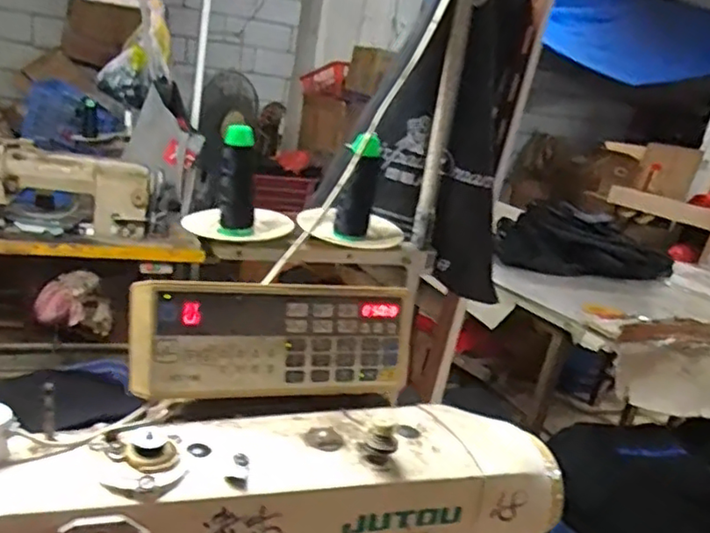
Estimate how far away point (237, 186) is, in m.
0.65
